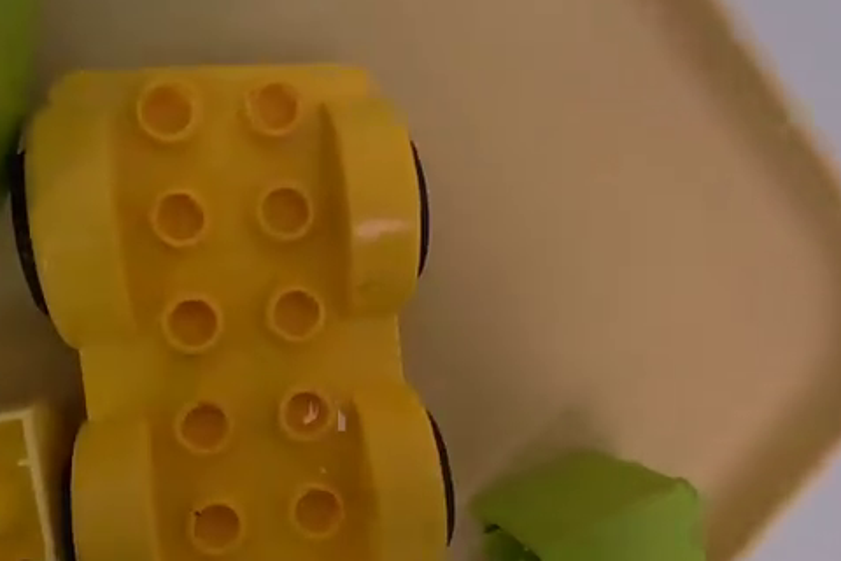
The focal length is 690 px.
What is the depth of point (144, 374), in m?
0.11
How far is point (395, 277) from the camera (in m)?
0.11
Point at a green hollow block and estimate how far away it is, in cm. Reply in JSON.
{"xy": [594, 544], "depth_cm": 11.7}
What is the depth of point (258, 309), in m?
0.11
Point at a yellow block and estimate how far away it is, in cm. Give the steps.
Pixel: (228, 211)
Opposite edges: (83, 372), (399, 346)
Span in pixels = √((399 − 83)² + (372 − 346)²) = 317 px
True span ≈ 5.0 cm
Distance = focal length × true span / span in pixels = 690 × 5.0 / 317 = 10.9 cm
